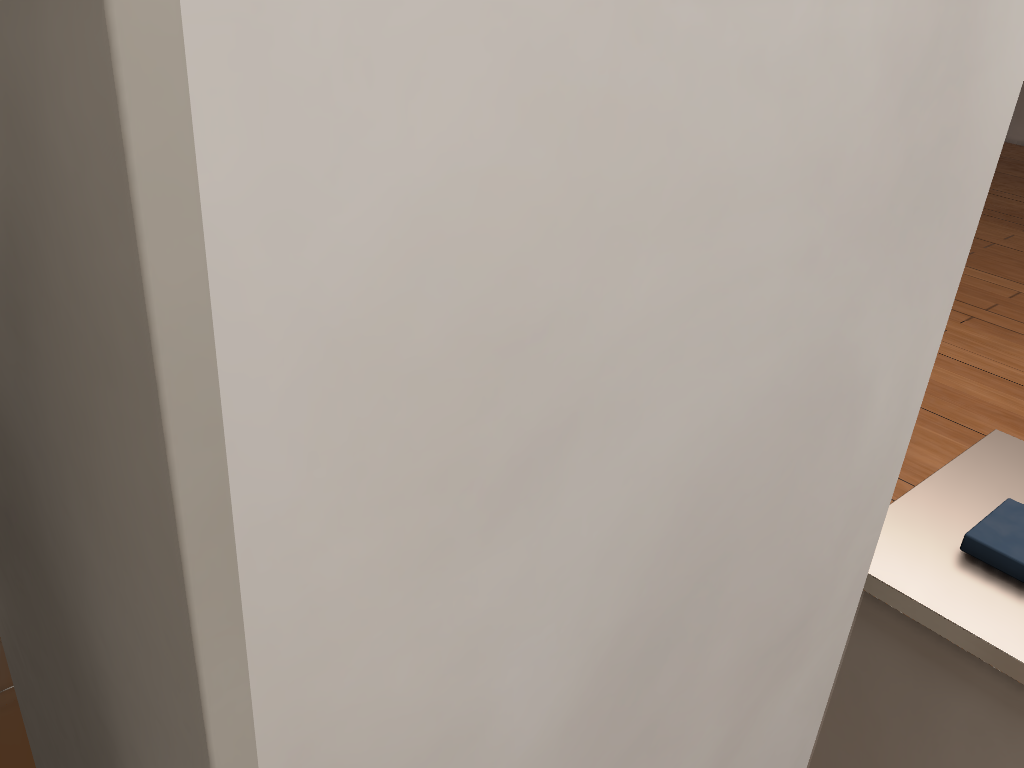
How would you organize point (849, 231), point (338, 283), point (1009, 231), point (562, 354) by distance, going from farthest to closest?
1. point (1009, 231)
2. point (849, 231)
3. point (562, 354)
4. point (338, 283)

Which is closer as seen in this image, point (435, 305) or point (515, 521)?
point (435, 305)

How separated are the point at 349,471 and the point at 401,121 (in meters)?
0.122

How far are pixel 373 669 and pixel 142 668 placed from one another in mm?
95

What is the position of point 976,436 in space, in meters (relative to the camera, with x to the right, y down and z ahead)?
(1.631, 0.184, 3.225)

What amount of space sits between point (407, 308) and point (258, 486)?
77 millimetres

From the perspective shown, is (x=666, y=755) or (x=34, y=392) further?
(x=666, y=755)

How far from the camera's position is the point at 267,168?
0.258 m

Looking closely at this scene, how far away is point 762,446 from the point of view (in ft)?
1.781

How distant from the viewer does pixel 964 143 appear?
564 mm

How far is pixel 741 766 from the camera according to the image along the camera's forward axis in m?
0.756

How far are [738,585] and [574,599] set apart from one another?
17.9cm

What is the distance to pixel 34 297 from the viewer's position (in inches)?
13.50

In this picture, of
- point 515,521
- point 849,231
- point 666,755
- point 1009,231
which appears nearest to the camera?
point 515,521

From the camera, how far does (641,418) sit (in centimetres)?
44.2

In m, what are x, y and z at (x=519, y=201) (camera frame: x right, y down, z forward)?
(0.003, -0.065, 0.329)

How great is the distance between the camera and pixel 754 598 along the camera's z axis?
2.065 feet

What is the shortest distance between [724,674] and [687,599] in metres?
0.125

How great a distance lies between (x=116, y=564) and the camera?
36.3 centimetres

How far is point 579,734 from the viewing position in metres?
0.532

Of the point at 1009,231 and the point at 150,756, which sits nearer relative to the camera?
the point at 150,756

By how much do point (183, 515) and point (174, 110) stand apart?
0.123m

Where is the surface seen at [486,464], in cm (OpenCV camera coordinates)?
(-1.0, 3.3, 37.6)
